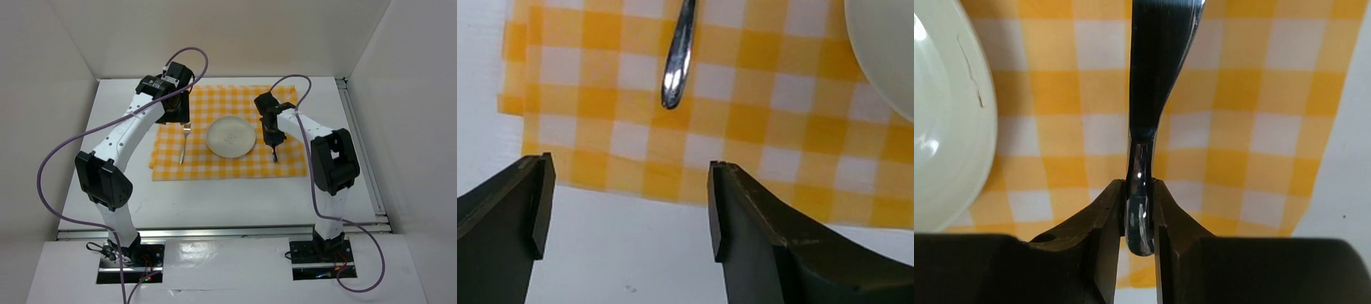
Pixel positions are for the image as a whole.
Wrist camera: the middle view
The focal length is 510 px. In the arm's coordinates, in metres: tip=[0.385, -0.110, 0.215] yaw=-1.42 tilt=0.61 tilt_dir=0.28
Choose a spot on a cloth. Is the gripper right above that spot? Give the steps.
Cloth: at (584, 19)
Spot straight below the gripper: (668, 58)
Gap right in the picture ≈ -0.056 m
Gap up in the picture ≈ 0.025 m
Picture right, in the arm's axes = (cos(yaw), sin(yaw)) = (cos(-1.42), sin(-1.42)) = (0.150, -0.989)
Picture up, in the arm's axes = (-sin(yaw), cos(yaw)) = (0.989, 0.150)
Move = gap right * picture right + gap up * picture up = -0.056 * (0.150, -0.989) + 0.025 * (0.989, 0.150) = (0.016, 0.059) m
Target = tip + move = (0.385, -0.110) + (0.016, 0.059) = (0.401, -0.051) m
Distance to move = sqrt(0.016^2 + 0.059^2) = 0.061 m
Lined up (within 0.02 m)? 0.061 >= 0.02, so no
